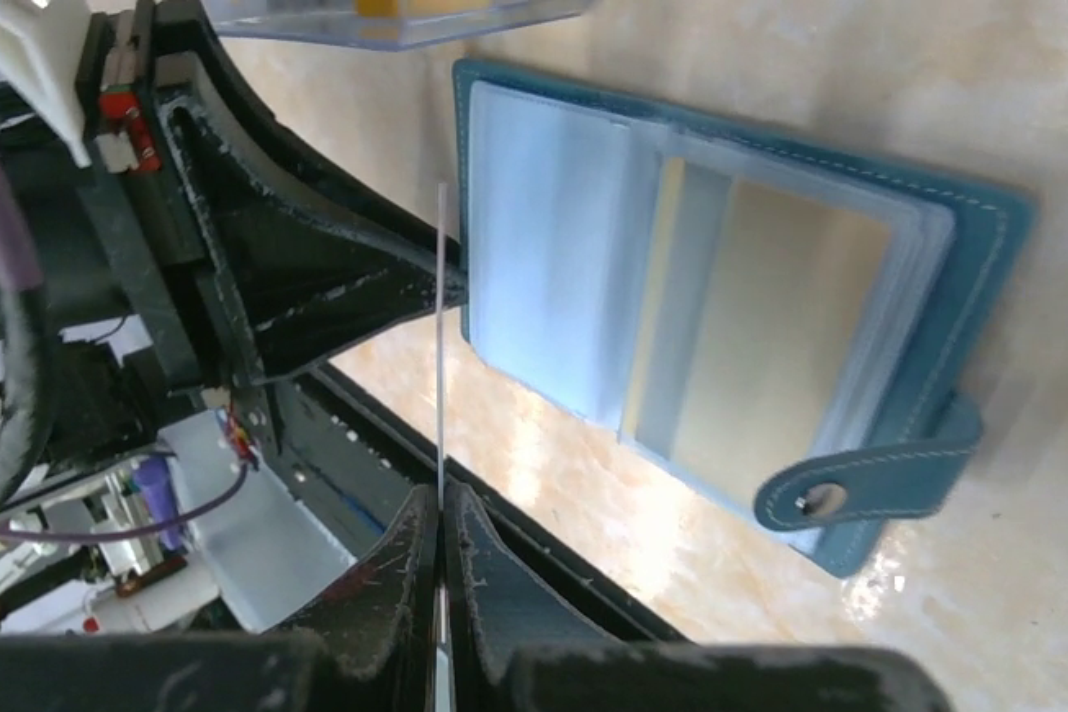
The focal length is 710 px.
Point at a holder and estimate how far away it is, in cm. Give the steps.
Location: (555, 246)
Opposite edges: (467, 268), (964, 392)
Apparent size = √((964 − 467)² + (392 − 268)²) = 512 px
Actual size ≈ 15.0 cm
Depth = focal length × actual size ÷ apparent size = 710 × 15.0 ÷ 512 = 20.8 cm
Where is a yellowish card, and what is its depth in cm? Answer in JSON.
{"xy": [792, 336], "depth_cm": 17.4}
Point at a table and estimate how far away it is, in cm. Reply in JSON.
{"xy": [1062, 655], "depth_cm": 15.4}
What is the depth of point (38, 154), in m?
0.18
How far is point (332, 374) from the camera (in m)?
0.41
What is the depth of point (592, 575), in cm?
28.8
